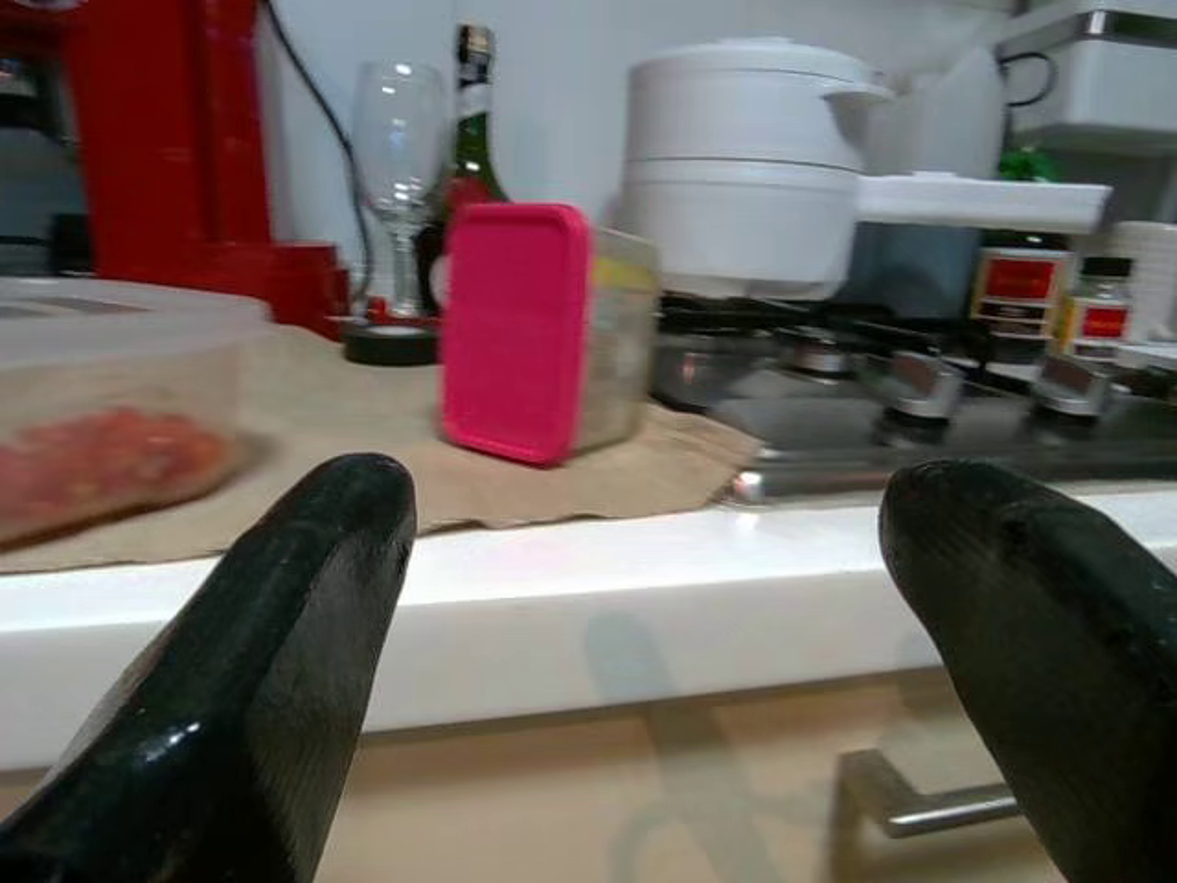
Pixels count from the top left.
**Tell me how far it is between the metal bracket seen at (885, 795) and the pink lid seen at (512, 339).**
As the crow flies, the metal bracket seen at (885, 795) to the pink lid seen at (512, 339) is 0.20 m.

**Along whichever side is longest, how long is the pink lid?**
Measured along its longest side, the pink lid is about 0.09 m.

